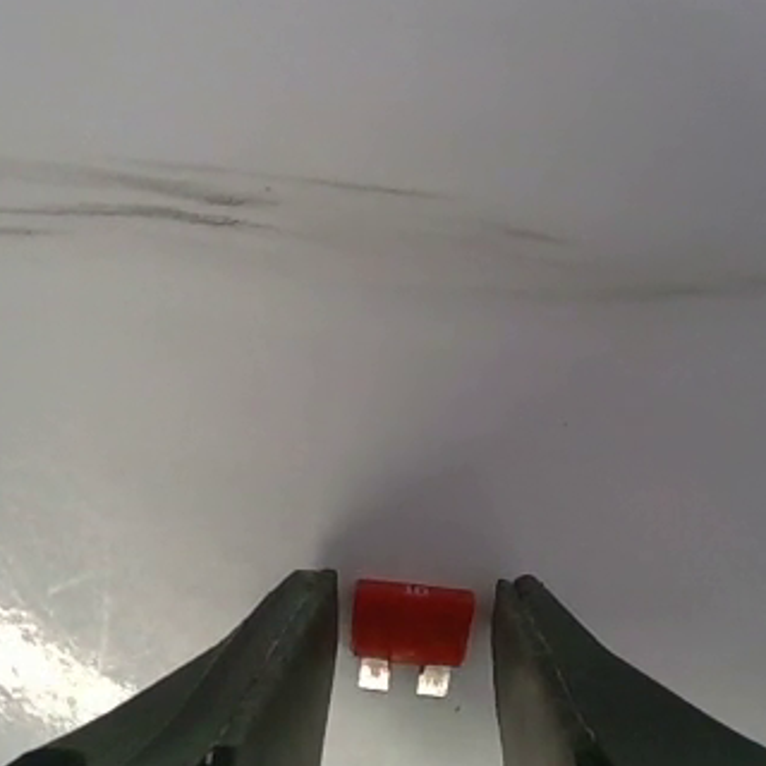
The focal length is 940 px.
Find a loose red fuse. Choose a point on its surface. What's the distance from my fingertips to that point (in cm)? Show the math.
Where the fingertips would meet: at (394, 594), depth ≈ 14.9 cm
Loose red fuse: at (412, 616), depth ≈ 14.8 cm
Forward = object depth - fingertip depth = 14.8 - 14.9 = -0.1 cm
Right of the fingertips ≈ 0.3 cm
Down from the fingertips ≈ 0.3 cm
Straight-line distance = sqrt(forward^2 + right^2 + down^2) = sqrt((-0.1)^2 + 0.3^2 + 0.3^2) = 0.4 cm
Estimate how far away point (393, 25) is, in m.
0.13
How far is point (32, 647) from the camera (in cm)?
15.4
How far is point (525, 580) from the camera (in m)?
0.14
